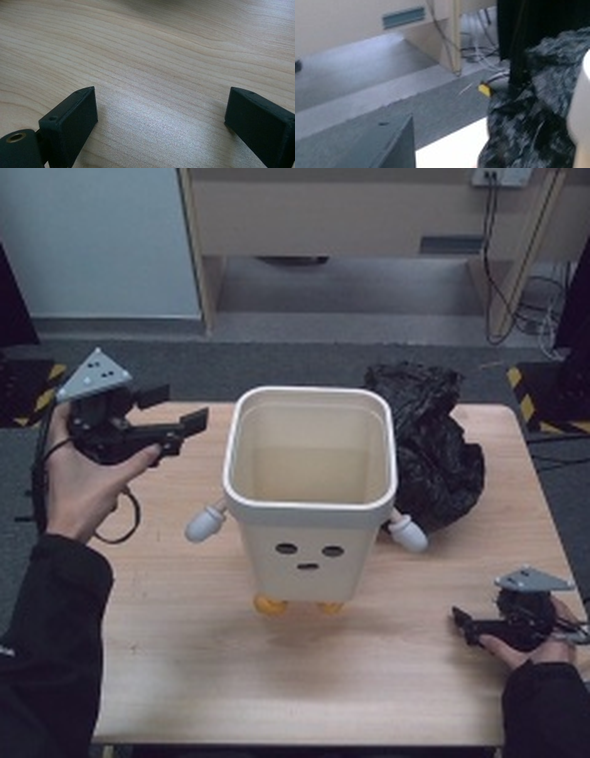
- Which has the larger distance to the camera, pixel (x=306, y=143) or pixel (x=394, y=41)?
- Pixel (x=394, y=41).
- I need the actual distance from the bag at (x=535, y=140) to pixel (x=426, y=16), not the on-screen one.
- About 139cm.
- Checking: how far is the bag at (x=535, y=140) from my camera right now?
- About 32cm.
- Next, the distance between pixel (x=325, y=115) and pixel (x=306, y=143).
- About 19cm.
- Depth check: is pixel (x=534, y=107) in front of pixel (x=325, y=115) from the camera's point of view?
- Yep.
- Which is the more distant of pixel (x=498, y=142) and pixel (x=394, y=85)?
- Pixel (x=394, y=85).
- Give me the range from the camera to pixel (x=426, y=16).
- About 165cm.
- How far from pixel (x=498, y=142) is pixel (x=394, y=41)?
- About 191cm.
